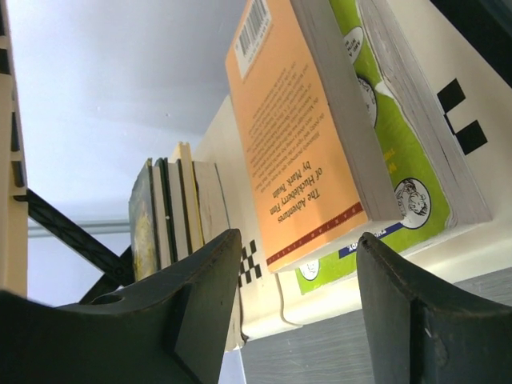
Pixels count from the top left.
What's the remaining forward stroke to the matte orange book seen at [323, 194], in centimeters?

3.0 cm

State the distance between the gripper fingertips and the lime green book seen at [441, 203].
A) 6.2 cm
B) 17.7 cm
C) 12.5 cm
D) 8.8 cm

A) 6.2 cm

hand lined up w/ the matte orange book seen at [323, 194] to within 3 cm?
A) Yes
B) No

A) Yes

